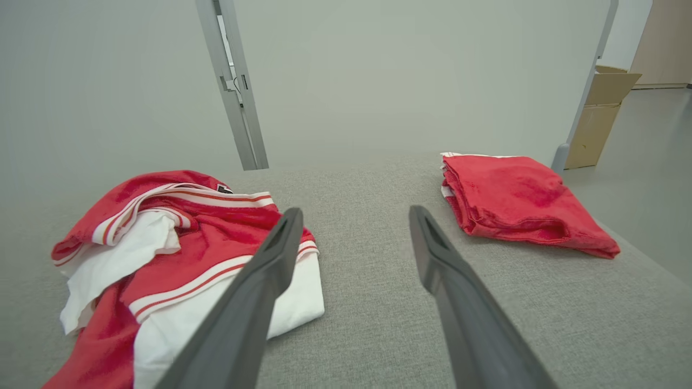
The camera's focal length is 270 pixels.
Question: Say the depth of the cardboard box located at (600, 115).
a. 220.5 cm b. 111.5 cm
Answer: b. 111.5 cm

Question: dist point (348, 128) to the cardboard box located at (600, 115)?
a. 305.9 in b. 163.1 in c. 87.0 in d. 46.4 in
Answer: d. 46.4 in

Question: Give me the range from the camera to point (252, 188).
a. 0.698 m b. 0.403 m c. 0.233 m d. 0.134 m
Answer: b. 0.403 m

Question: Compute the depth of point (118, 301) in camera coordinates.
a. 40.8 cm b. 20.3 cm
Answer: b. 20.3 cm

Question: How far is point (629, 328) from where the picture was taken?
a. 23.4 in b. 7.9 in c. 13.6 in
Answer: b. 7.9 in

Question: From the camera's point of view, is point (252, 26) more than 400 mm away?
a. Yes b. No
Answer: a. Yes

